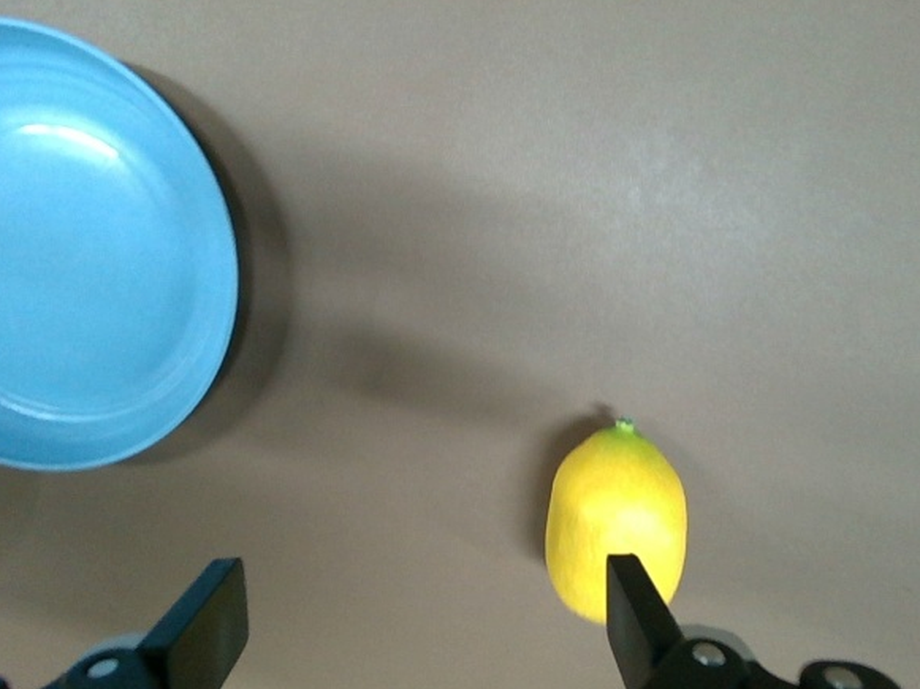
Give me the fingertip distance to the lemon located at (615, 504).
Looks like 11.1 centimetres.

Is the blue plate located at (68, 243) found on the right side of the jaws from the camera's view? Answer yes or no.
no

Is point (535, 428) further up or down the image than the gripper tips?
In the image, point (535, 428) appears further up.

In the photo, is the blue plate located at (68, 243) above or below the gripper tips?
In the photo, the blue plate located at (68, 243) is above the gripper tips.

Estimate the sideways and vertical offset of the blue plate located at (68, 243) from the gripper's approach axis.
It's 17.5 centimetres to the left and 9.0 centimetres up.

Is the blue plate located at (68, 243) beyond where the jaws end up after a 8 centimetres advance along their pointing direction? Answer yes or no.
yes

